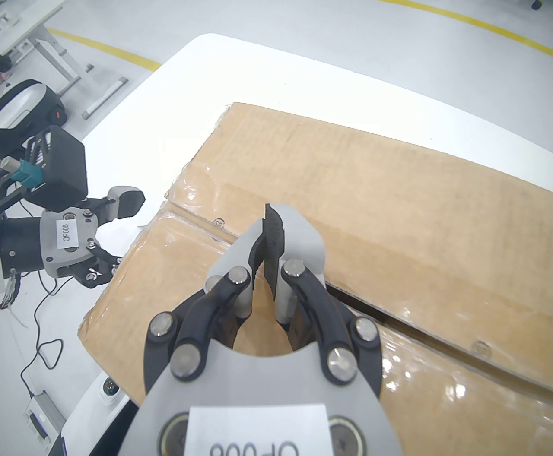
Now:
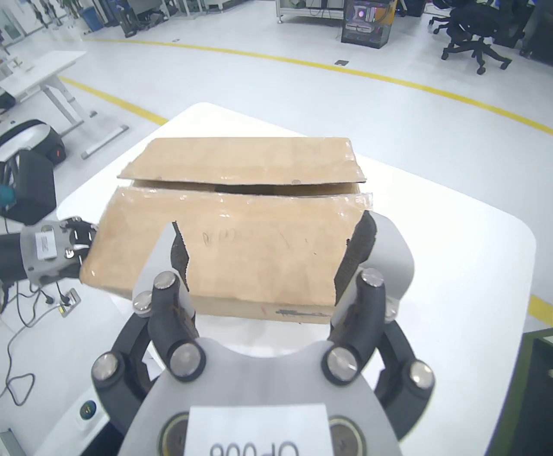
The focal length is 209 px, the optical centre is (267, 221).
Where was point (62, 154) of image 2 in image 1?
[62, 115]
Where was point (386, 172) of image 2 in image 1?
[461, 120]
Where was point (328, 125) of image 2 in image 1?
[356, 65]
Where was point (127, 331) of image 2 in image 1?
on the gripper
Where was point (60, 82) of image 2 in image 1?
[49, 34]
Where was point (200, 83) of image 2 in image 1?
[202, 21]
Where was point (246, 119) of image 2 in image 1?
[263, 51]
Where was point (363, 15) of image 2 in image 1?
out of view
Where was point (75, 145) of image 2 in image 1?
[75, 105]
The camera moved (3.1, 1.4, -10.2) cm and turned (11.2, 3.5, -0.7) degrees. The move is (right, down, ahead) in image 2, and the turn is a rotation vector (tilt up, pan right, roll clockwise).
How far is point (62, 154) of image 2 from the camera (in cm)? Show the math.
Match in image 1: (62, 115)
Lens distortion: too large to triangulate
Depth by eye ≈ 169.5 cm
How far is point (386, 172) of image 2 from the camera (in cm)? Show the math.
Match in image 1: (461, 120)
Lens distortion: too large to triangulate
Depth by eye ≈ 46.0 cm
